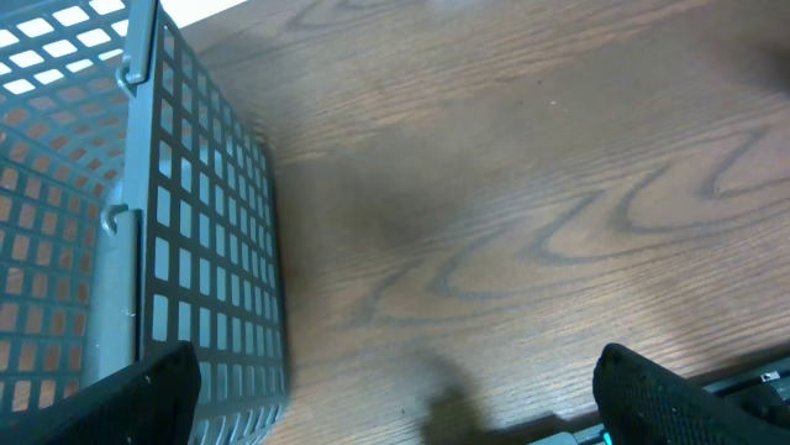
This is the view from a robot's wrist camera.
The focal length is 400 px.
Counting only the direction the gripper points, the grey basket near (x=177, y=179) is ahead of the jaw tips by 18.8 centimetres.
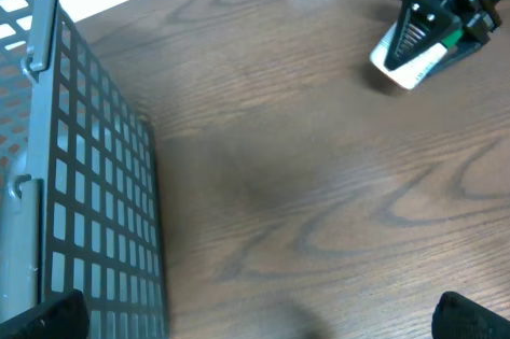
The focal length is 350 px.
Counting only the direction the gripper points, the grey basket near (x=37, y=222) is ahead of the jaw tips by 9.9 centimetres.
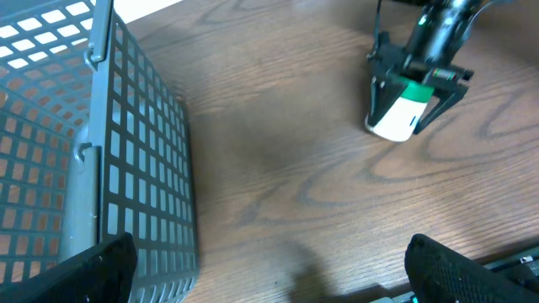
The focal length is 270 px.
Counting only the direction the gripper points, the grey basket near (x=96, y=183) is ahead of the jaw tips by 9.6 centimetres.
